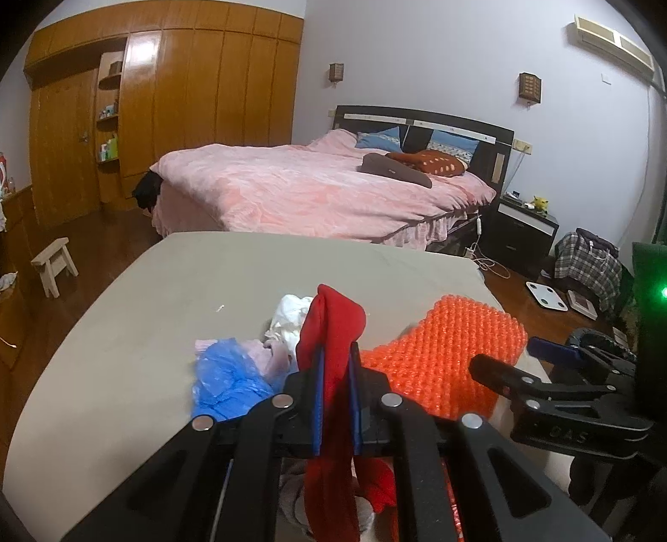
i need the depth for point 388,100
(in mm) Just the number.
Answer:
2198
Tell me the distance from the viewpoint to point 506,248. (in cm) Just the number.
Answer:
158.3
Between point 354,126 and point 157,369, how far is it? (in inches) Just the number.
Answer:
112.6
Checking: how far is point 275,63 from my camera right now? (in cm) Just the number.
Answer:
251.7
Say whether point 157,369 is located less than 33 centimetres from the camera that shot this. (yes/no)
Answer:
Yes.
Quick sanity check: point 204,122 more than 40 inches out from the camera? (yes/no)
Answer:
Yes.
